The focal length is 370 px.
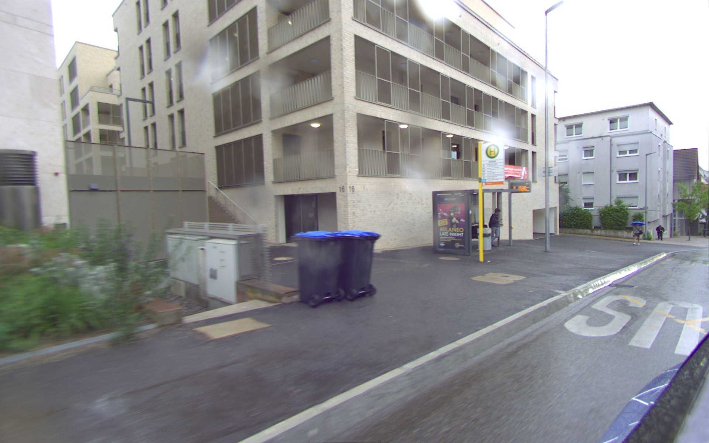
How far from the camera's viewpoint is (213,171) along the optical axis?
21156 mm

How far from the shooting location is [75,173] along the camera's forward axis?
11519 mm

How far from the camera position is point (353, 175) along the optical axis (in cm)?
1396

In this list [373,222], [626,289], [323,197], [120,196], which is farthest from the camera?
[323,197]

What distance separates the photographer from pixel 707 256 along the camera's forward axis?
18701 mm

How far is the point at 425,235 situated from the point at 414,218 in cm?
119

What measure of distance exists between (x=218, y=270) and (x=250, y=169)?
12.1 metres

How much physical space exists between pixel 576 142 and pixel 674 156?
19212 millimetres

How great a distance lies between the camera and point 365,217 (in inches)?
571

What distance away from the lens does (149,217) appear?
43.9 feet

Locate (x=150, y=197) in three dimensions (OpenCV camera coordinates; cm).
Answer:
(-728, -70, 1337)

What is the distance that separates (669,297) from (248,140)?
16891 mm

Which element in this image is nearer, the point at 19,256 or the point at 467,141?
the point at 19,256

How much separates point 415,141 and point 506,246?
21.1ft

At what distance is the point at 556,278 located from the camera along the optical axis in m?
8.60

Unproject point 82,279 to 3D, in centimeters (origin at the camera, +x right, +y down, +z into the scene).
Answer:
(-303, 68, 416)

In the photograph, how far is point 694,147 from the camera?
58385 mm

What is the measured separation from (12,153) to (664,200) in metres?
55.0

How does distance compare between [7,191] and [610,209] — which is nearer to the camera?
[7,191]

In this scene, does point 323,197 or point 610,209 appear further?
point 610,209

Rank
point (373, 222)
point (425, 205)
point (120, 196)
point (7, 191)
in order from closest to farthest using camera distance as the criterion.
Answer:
point (7, 191) → point (120, 196) → point (373, 222) → point (425, 205)

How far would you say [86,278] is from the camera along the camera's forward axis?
4.16 meters

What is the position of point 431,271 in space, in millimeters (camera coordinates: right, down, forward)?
(1981, 1277, 8881)
